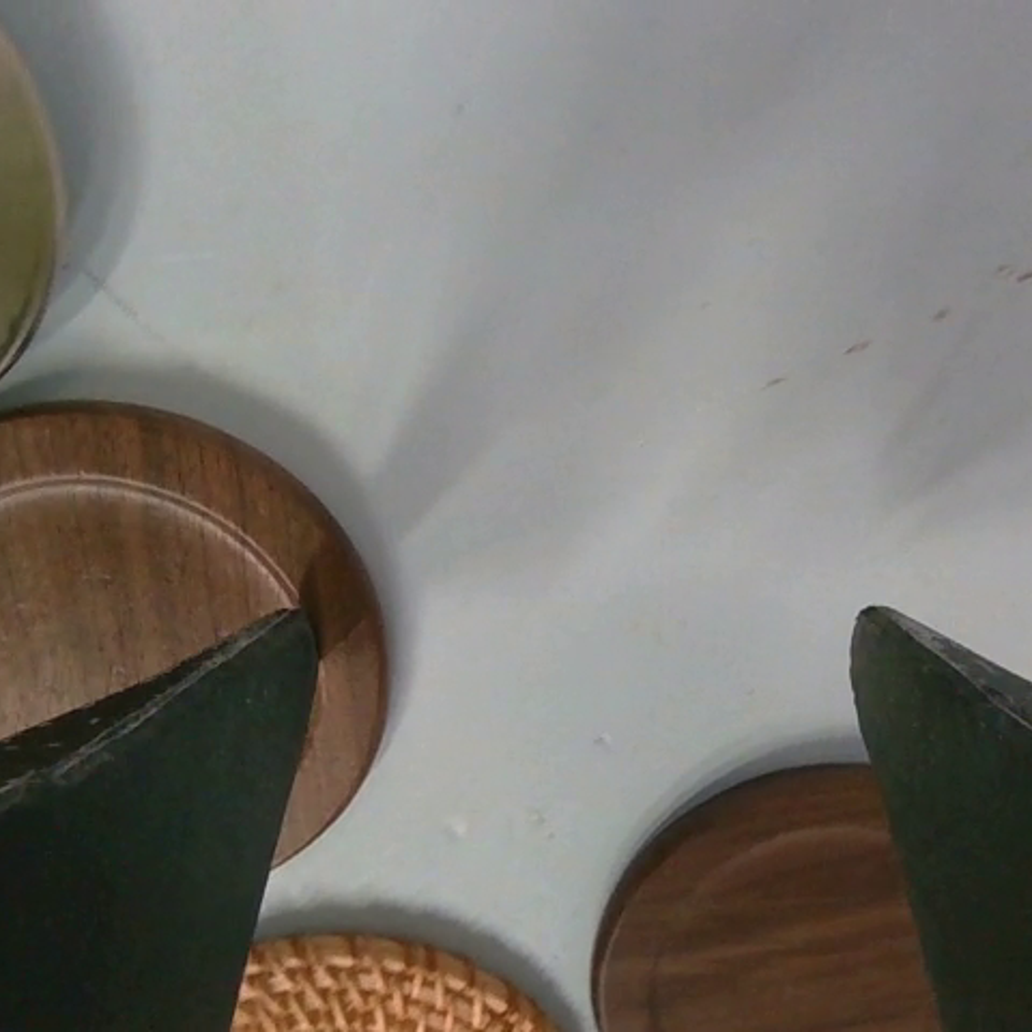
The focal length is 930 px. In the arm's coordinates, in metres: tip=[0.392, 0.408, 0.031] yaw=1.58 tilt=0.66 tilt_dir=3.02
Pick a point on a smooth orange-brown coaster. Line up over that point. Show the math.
Smooth orange-brown coaster: at (84, 536)
Where the gripper would land: (574, 602)
Error right in the image ≈ -0.078 m
Error up in the image ≈ 0.015 m
Image right, in the arm's axes = (cos(yaw), sin(yaw)) = (cos(1.58), sin(1.58)) = (-0.009, 1.000)
Image up, in the arm's axes = (-sin(yaw), cos(yaw)) = (-1.000, -0.009)
Move = error right * image right + error up * image up = -0.078 * (-0.009, 1.000) + 0.015 * (-1.000, -0.009) = (-0.014, -0.078) m
New position = tip + move = (0.392, 0.408) + (-0.014, -0.078) = (0.378, 0.330) m
Distance to move = sqrt((-0.014)^2 + (-0.078)^2) = 0.079 m
Already lined up (within 0.02 m)? 0.079 >= 0.02, so no
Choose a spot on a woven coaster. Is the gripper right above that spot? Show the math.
Woven coaster: at (332, 983)
Where the gripper would land: (574, 602)
Error right in the image ≈ -0.047 m
Error up in the image ≈ -0.075 m
Image right, in the arm's axes = (cos(yaw), sin(yaw)) = (cos(1.58), sin(1.58)) = (-0.009, 1.000)
Image up, in the arm's axes = (-sin(yaw), cos(yaw)) = (-1.000, -0.009)
Move = error right * image right + error up * image up = -0.047 * (-0.009, 1.000) + (-0.075) * (-1.000, -0.009) = (0.075, -0.046) m
New position = tip + move = (0.392, 0.408) + (0.075, -0.046) = (0.467, 0.362) m
Distance to move = sqrt(0.075^2 + (-0.046)^2) = 0.088 m
Lined up (within 0.02 m)? 0.088 >= 0.02, so no
